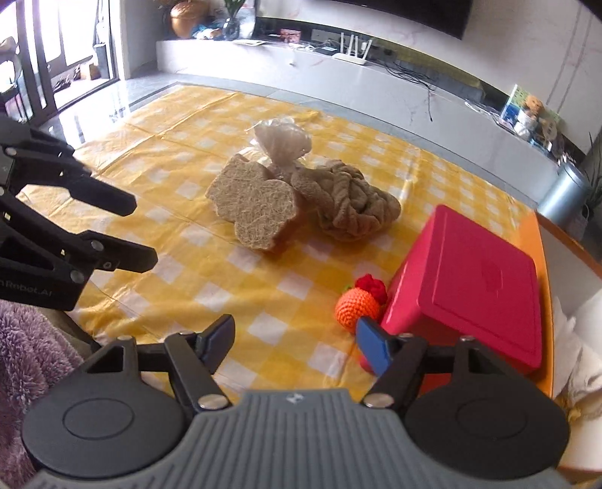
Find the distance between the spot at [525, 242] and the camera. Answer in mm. 261 mm
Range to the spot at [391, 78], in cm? 132.3 cm
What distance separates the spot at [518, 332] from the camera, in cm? 14.8 cm
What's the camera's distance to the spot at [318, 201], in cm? 28.4 cm
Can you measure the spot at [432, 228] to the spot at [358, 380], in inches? 5.6 in
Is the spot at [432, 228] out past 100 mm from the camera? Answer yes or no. yes
